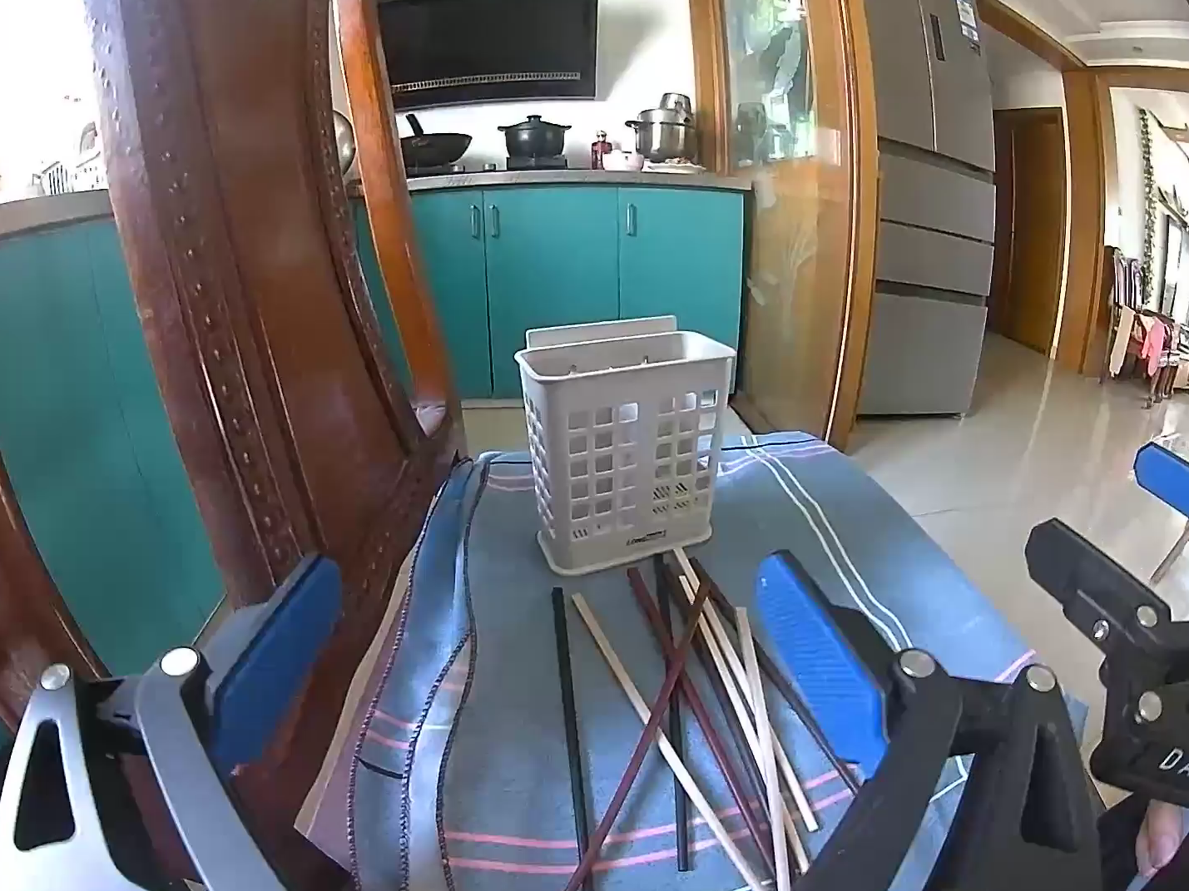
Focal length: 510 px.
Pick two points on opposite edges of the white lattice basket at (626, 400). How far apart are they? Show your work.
True size ≈ 18.7 cm
Edge pixels: (621, 321), (649, 554)
Size in pixels = sqrt((649 - 621)^2 + (554 - 321)^2) = 235 px
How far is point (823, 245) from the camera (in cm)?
107.7
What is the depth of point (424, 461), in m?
0.346
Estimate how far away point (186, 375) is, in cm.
15.3
